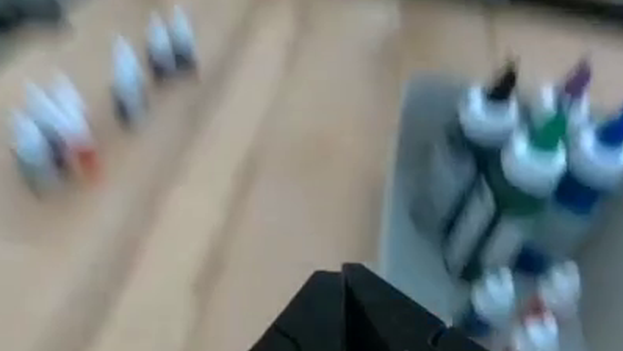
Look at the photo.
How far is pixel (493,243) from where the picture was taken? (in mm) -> Maybe 289mm.
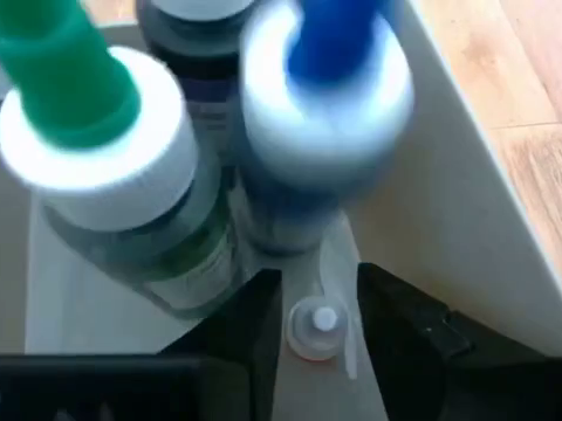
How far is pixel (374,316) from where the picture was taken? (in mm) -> Maybe 87mm.
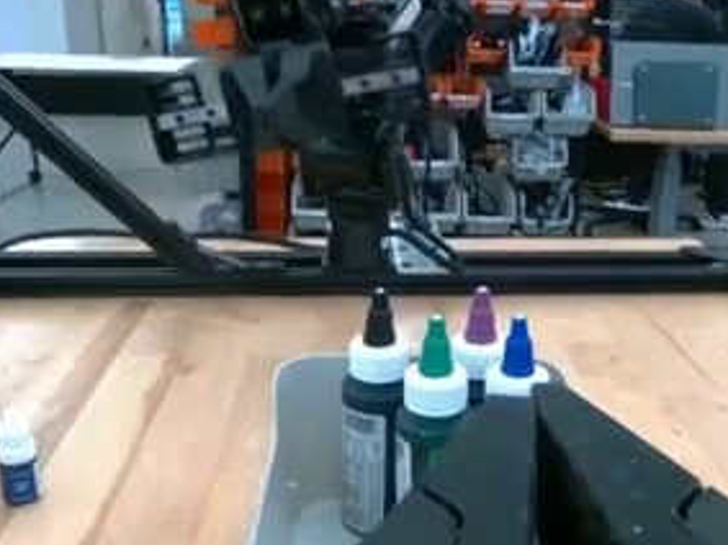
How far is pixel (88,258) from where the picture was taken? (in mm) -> Maybe 782mm.
